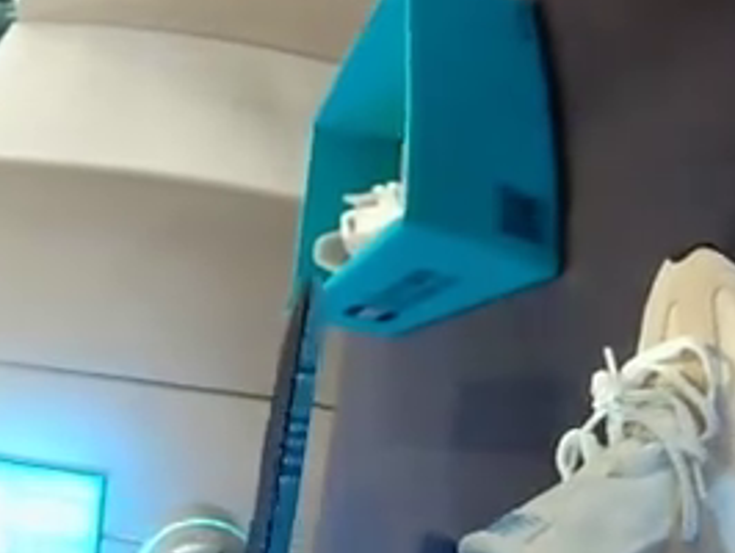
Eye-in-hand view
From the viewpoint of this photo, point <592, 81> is 18 inches away.
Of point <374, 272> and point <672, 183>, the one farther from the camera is point <374, 272>.
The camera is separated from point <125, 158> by 64 inches.
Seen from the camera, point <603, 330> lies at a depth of 16 inches.
